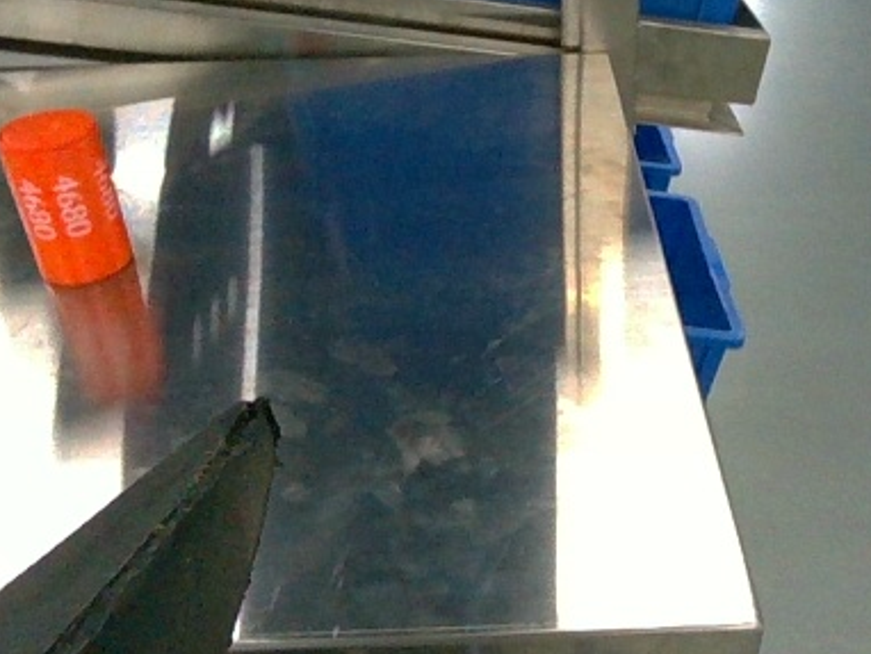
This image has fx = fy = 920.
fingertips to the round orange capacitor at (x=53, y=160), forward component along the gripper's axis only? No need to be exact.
32 centimeters
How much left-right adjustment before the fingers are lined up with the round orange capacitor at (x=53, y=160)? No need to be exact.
left 26 centimeters
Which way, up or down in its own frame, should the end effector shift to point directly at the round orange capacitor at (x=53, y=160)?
down
